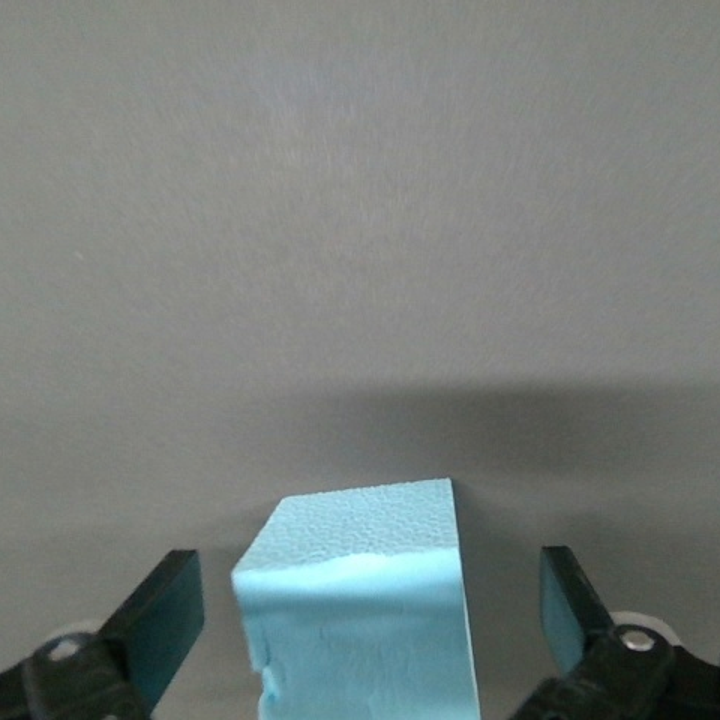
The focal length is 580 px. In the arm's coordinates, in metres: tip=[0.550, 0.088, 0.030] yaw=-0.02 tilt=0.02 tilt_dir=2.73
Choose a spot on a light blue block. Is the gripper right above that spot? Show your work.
Light blue block: at (350, 591)
Going straight down, the gripper lands at: (373, 586)
Offset right in the image ≈ -0.003 m
Offset up in the image ≈ 0.011 m
Image right, in the arm's axes = (cos(yaw), sin(yaw)) = (cos(-0.02), sin(-0.02)) = (1.000, -0.020)
Image up, in the arm's axes = (-sin(yaw), cos(yaw)) = (0.020, 1.000)
Move = offset right × image right + offset up × image up = -0.003 × (1.000, -0.020) + 0.011 × (0.020, 1.000) = (-0.003, 0.011) m
Goal = tip + move = (0.550, 0.088) + (-0.003, 0.011) = (0.547, 0.099) m
Distance to move = √((-0.003)² + 0.011²) = 0.011 m
Lined up (within 0.02 m)? 0.011 < 0.02, so yes
